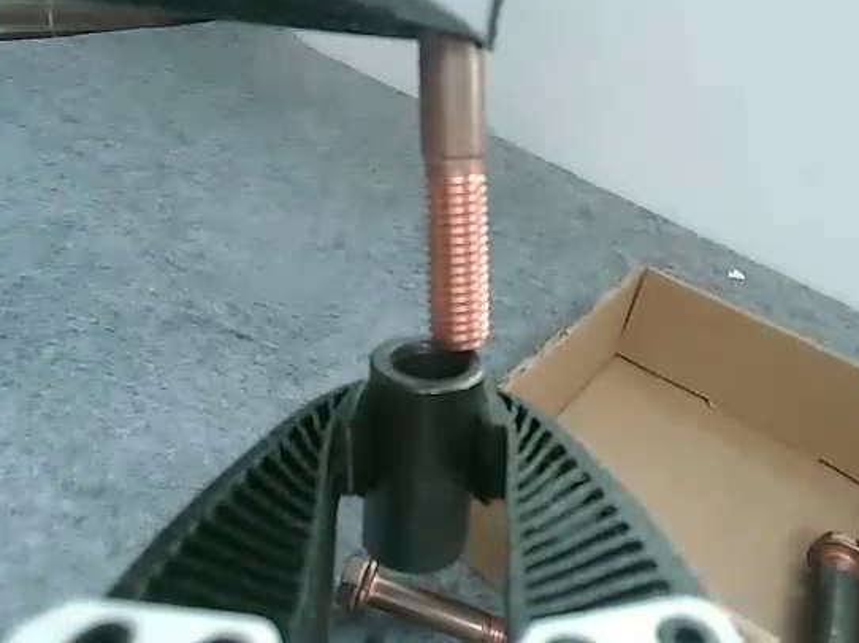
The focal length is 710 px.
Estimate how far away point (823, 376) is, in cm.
29.9
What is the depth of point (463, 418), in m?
0.112
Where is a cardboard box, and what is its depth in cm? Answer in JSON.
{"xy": [755, 444], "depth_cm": 31.8}
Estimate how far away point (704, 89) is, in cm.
46.5
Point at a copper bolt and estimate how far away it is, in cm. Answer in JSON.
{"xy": [452, 64], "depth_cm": 10.8}
